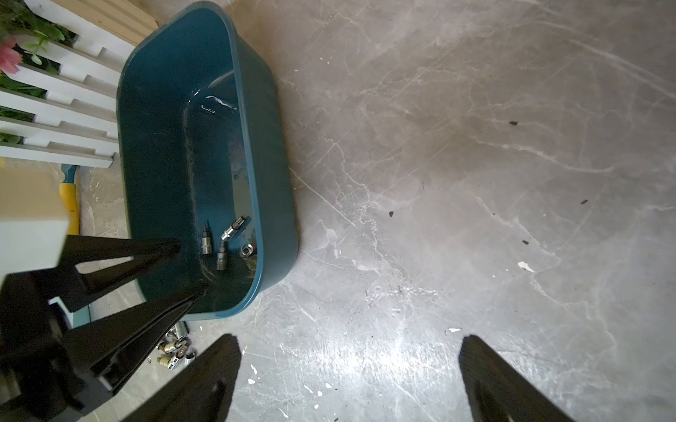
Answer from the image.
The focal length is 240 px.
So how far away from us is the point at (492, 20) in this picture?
17.9 cm

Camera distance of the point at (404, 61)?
20.3 cm

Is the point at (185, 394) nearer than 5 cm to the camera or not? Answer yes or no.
No

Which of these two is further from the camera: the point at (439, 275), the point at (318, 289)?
The point at (318, 289)

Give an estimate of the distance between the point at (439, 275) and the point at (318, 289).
11.2 cm

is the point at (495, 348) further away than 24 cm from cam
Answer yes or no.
No

